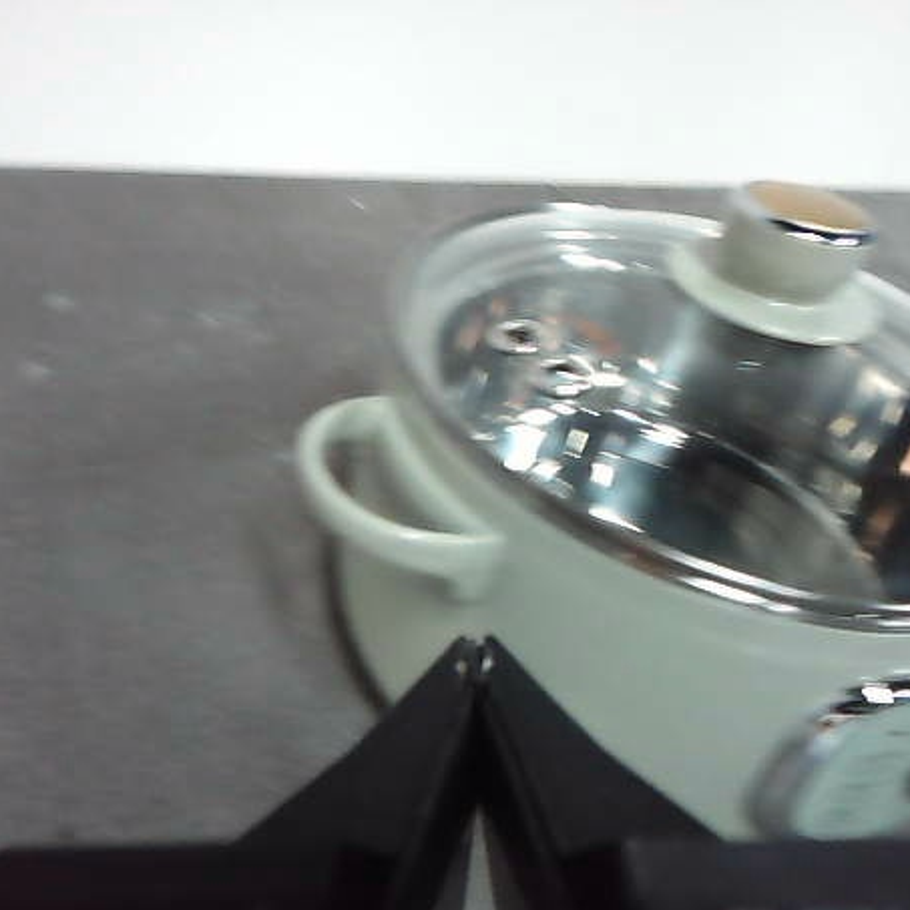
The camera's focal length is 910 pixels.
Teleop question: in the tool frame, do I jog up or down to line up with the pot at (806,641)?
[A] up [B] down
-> B
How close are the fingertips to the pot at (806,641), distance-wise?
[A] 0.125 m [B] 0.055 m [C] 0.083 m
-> A
